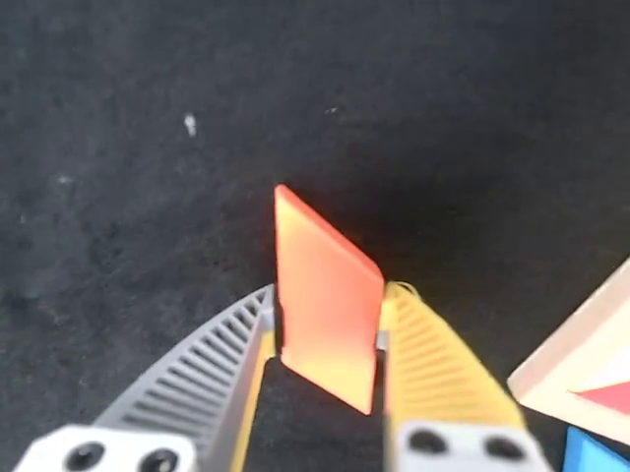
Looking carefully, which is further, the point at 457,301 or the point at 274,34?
the point at 457,301

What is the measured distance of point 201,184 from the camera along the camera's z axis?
106 millimetres

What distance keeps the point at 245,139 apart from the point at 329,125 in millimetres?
19

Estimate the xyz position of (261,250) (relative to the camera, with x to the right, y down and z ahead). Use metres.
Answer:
(-0.011, 0.005, 0.116)

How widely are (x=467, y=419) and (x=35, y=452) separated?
7.1 cm

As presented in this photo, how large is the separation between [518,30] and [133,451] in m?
0.101

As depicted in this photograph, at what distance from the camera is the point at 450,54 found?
0.292 feet

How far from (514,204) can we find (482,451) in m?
0.058

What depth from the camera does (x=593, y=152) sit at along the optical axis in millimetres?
99

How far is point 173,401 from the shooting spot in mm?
85

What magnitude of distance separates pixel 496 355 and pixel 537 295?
2.4 centimetres

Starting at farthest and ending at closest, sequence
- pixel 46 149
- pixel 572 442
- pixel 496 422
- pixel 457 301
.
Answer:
1. pixel 572 442
2. pixel 457 301
3. pixel 46 149
4. pixel 496 422

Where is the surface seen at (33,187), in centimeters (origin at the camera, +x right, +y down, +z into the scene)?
(-6.4, -1.0, 10.6)

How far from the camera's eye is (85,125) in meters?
0.097

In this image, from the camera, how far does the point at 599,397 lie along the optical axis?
0.134 meters

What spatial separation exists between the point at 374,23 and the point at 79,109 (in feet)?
0.209

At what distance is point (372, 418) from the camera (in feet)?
0.494

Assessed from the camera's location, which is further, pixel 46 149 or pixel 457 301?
pixel 457 301

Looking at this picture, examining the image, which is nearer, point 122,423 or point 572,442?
point 122,423

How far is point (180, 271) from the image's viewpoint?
0.120 metres

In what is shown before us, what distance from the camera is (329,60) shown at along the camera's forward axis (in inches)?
3.53

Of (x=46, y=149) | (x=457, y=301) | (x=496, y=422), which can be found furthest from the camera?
(x=457, y=301)

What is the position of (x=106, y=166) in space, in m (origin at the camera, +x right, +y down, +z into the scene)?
(-0.045, -0.015, 0.103)
